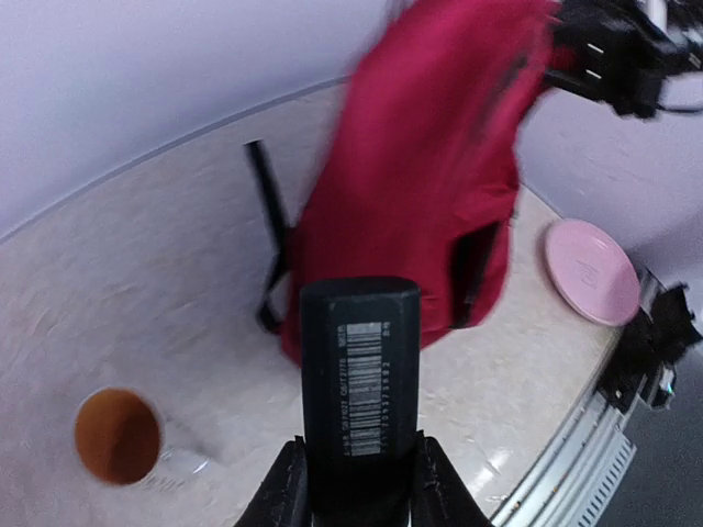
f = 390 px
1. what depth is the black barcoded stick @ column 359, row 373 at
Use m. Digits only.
0.079
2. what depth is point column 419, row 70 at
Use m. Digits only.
0.139
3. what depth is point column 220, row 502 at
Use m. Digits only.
0.326
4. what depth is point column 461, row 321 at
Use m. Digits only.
0.341
